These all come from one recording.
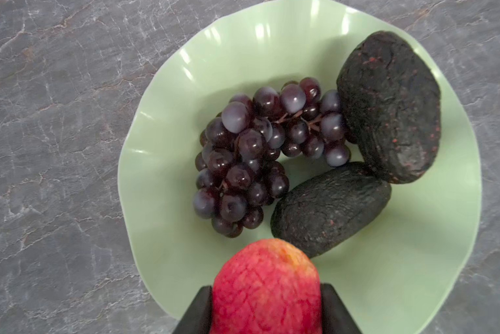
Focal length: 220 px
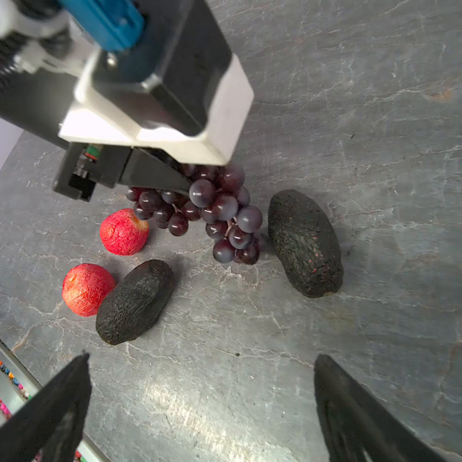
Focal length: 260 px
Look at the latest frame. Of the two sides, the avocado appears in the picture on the left.
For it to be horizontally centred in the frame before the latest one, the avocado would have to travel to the left.
